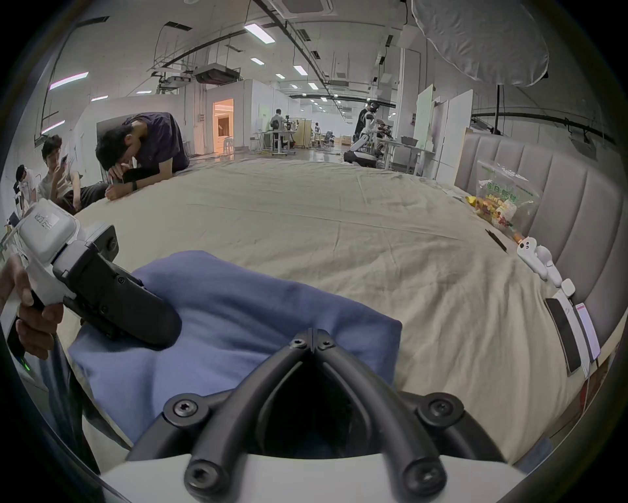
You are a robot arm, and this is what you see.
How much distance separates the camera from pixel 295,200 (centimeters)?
39.0 centimeters
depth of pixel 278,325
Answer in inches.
5.3 inches
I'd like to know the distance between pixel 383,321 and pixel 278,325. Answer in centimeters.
8.2 centimeters
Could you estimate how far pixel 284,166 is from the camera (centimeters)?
76.4 centimeters
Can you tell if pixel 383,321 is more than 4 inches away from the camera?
Yes
